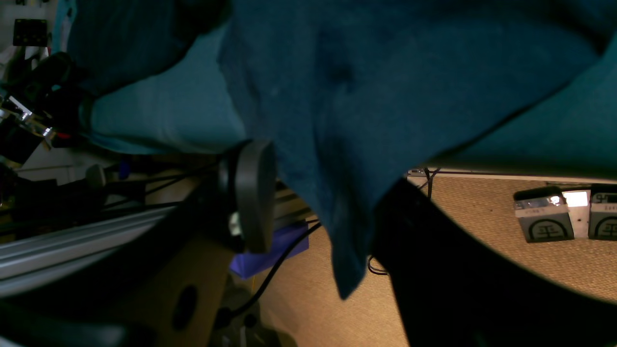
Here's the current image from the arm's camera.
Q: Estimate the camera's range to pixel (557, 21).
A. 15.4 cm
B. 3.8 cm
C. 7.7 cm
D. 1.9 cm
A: C
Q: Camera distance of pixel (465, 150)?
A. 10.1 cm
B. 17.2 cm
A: A
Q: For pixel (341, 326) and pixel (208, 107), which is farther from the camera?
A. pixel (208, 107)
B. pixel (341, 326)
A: B
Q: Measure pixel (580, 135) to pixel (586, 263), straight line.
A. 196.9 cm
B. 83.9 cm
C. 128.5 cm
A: B
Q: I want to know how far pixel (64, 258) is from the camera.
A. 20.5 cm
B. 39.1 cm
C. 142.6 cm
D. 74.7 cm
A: A
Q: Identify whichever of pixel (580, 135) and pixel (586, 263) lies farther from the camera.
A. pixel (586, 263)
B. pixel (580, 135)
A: A
